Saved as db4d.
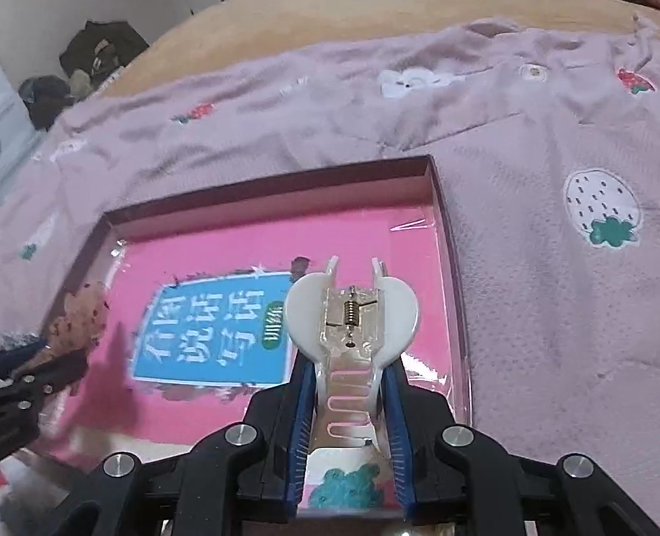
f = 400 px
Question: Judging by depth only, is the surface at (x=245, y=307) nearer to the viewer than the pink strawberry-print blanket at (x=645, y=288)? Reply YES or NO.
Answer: NO

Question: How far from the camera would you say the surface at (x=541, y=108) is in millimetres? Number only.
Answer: 320

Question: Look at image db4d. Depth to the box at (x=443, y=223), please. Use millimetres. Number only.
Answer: 235

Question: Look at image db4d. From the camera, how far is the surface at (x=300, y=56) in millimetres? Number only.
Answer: 502

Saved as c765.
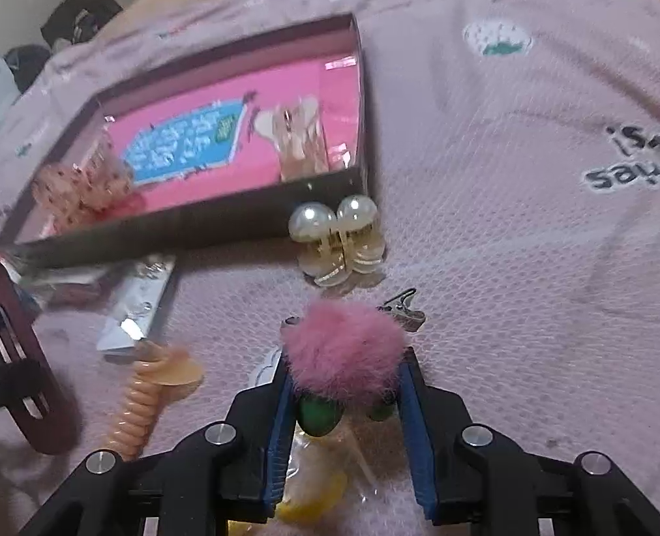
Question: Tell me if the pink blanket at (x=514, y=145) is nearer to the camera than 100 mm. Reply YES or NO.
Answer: NO

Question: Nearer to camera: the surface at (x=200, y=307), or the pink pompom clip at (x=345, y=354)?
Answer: pink pompom clip at (x=345, y=354)

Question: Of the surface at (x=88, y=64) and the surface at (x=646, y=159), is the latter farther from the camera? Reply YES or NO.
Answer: NO

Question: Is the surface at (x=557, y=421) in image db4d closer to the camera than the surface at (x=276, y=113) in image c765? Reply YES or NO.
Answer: YES

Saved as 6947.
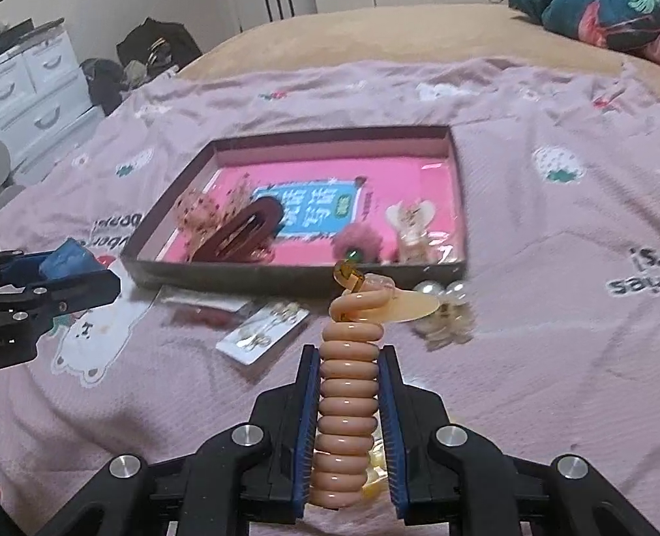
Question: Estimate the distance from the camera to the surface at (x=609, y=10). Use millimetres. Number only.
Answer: 712

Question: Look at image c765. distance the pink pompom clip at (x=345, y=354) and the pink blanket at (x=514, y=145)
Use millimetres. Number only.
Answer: 173

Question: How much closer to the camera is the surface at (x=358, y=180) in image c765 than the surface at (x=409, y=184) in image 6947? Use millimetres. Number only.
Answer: 219

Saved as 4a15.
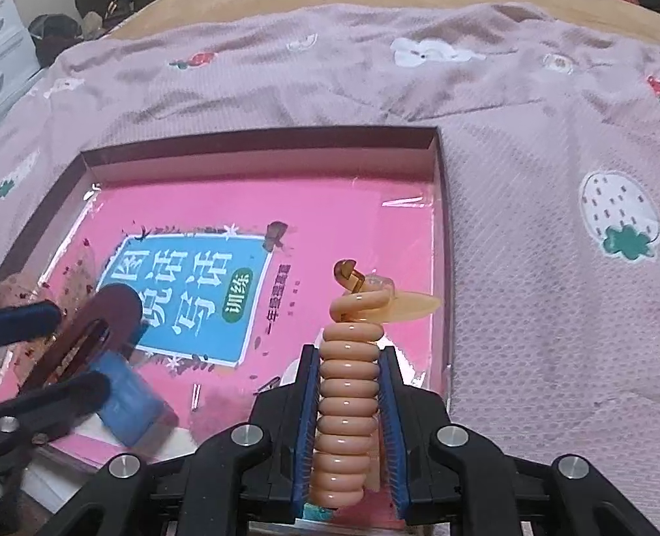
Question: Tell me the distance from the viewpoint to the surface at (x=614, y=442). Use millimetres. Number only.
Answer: 133

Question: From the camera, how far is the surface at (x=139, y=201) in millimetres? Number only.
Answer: 295

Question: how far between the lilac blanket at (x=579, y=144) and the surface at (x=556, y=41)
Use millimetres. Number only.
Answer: 222

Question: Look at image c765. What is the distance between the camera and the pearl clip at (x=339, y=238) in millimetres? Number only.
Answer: 185

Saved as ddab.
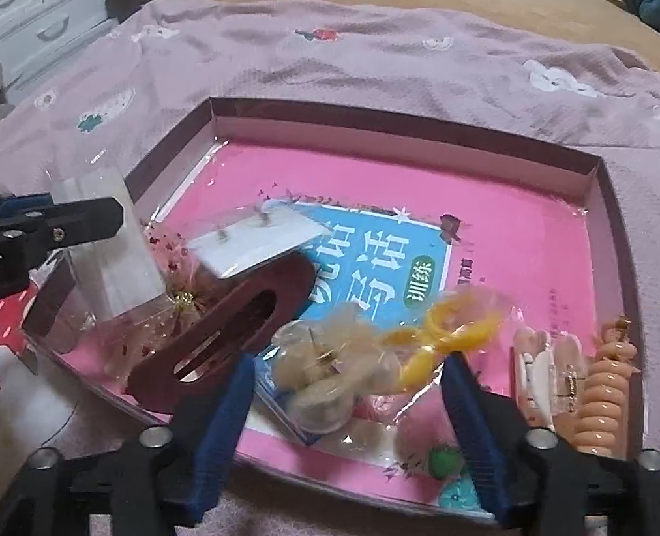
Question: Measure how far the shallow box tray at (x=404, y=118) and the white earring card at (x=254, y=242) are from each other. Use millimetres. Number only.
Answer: 143

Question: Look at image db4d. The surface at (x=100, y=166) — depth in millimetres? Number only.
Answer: 468

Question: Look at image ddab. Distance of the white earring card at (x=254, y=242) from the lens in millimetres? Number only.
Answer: 190

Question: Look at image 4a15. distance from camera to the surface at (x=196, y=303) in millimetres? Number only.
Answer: 224

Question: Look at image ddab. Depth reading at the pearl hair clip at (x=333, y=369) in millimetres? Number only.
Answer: 137

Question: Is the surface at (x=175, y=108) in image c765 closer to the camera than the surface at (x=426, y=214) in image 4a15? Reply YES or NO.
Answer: NO

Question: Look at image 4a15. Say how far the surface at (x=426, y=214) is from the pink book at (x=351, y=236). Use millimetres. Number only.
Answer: 48

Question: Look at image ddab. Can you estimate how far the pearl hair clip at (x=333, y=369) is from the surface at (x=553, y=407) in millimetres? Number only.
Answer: 88

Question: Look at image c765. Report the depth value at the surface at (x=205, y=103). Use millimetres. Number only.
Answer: 337

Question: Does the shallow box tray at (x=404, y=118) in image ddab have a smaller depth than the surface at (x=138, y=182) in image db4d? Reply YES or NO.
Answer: YES

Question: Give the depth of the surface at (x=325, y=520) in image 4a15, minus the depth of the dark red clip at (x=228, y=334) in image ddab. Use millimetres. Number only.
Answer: -50

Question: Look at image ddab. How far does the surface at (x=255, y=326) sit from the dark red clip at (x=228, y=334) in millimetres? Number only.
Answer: 14

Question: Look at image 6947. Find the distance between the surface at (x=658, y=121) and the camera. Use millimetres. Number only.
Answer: 419

